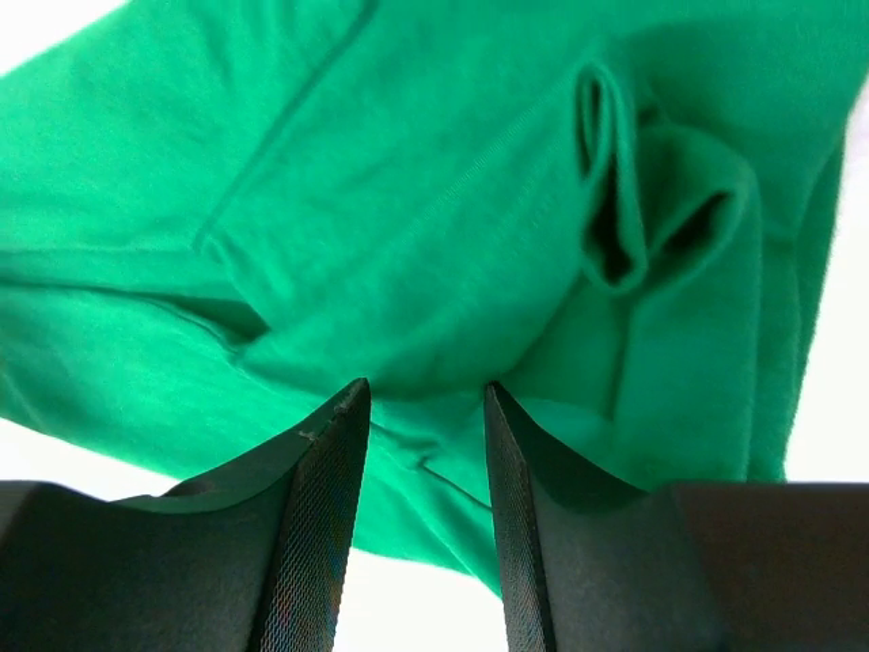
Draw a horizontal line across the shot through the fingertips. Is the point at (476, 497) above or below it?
below
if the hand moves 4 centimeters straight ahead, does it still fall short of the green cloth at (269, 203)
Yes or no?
yes
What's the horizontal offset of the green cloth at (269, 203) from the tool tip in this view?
left: 52 millimeters
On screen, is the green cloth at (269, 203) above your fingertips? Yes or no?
yes
